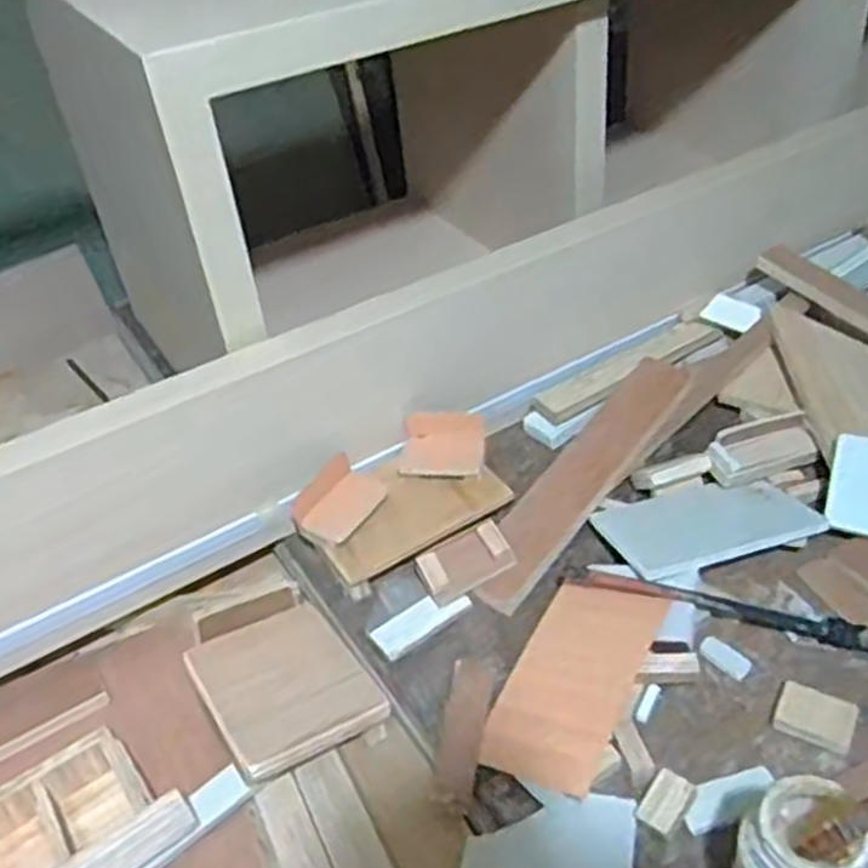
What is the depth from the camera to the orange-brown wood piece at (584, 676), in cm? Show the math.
Edge pixels: (616, 591), (525, 782)
Actual span parallel to the image plane ≈ 17.1 cm
Apparent span = √((616 - 525)² + (782 - 591)²) = 212 px
Focal length ≈ 910 px
Depth = focal length × actual span / apparent span = 910 × 17.1 / 212 = 73.4 cm
